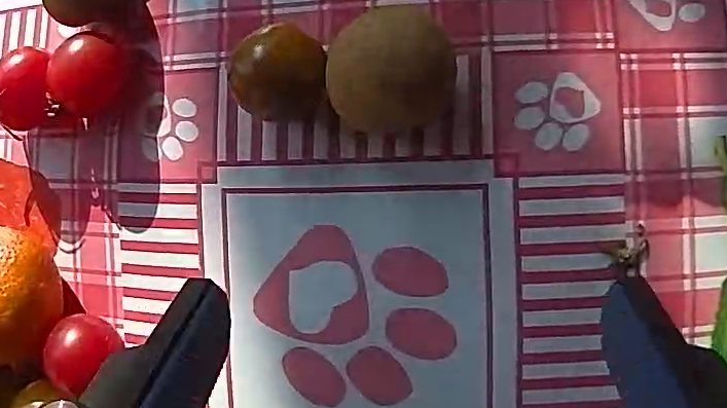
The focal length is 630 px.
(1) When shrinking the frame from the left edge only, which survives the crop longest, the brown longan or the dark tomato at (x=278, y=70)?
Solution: the brown longan
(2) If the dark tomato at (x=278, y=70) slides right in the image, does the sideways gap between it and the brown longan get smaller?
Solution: yes
